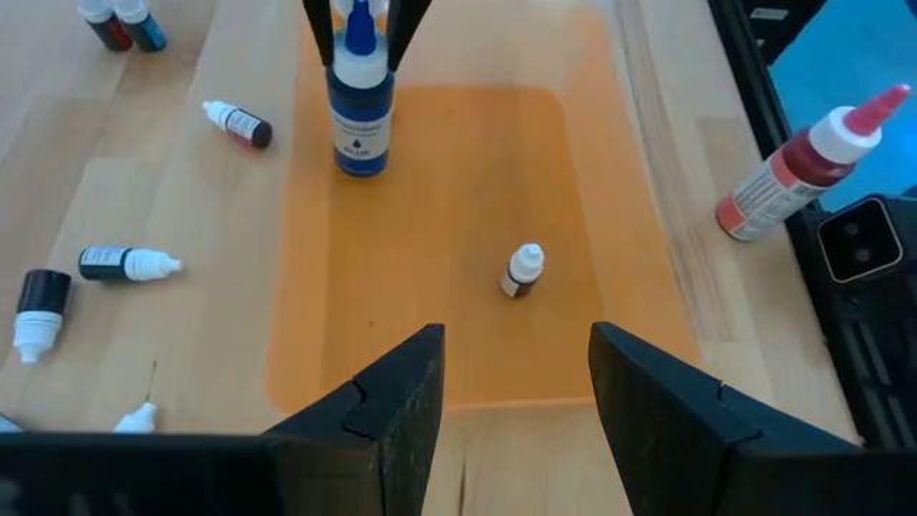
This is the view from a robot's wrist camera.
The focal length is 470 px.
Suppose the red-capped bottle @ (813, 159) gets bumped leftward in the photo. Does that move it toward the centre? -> yes
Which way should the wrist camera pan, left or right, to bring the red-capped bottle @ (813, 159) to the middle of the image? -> right
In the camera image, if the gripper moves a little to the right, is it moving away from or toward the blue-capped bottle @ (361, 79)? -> away from
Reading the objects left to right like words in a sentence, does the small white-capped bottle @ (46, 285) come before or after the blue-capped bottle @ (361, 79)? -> before
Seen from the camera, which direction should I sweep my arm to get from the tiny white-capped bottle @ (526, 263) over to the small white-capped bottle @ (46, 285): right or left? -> left
